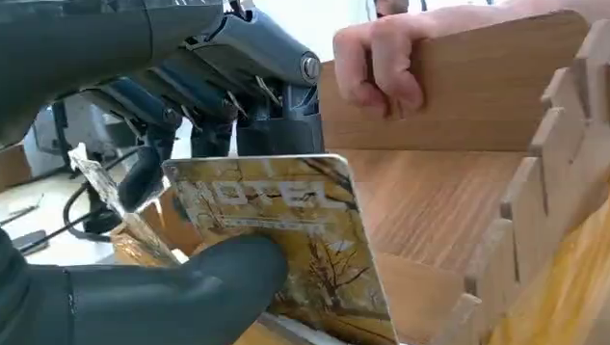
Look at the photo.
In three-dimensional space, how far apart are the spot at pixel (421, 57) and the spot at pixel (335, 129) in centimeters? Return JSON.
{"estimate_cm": 8.4}
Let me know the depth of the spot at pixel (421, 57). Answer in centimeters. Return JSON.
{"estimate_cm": 21.5}
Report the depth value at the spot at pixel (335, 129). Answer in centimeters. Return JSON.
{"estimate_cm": 28.2}
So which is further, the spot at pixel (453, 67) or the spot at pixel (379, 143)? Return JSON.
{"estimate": "spot at pixel (379, 143)"}
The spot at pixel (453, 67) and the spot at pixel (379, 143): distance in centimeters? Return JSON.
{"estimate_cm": 6.9}
